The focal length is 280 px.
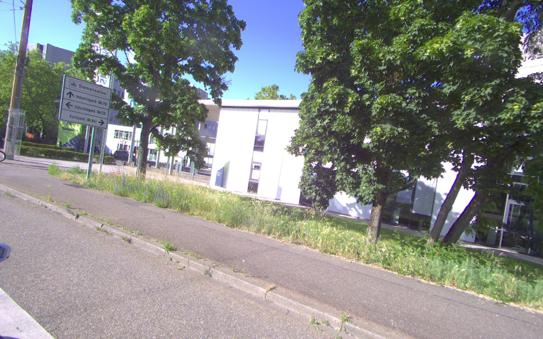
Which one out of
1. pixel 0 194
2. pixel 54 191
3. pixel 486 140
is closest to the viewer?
pixel 486 140

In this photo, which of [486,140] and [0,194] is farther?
[0,194]

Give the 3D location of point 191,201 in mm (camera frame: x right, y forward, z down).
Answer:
(-2565, 8786, 743)

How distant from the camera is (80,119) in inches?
468

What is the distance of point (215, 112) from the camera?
1247 inches

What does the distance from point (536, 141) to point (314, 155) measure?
6432mm

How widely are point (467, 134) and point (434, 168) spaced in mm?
1231

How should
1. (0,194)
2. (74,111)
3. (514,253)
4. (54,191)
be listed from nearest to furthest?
(0,194) → (54,191) → (74,111) → (514,253)

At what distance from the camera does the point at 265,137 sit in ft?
83.0

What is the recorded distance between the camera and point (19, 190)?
8.23 m

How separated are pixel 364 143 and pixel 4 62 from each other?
196 feet

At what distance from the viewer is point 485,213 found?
8888 mm

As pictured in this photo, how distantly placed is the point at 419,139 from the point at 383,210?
376 cm

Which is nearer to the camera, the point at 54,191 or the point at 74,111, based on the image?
the point at 54,191

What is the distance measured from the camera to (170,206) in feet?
29.3

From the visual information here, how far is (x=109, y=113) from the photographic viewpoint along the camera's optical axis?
12.7m

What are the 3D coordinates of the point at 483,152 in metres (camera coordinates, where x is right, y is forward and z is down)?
(4.47, 5.92, -0.50)

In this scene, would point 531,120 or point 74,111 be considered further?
point 74,111

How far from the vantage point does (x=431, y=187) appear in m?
18.3

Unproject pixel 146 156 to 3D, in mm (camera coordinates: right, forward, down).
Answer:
(-6922, 15275, -1114)

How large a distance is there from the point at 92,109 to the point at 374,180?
39.2 feet

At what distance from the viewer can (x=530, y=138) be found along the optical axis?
20.3ft

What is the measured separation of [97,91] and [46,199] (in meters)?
6.64
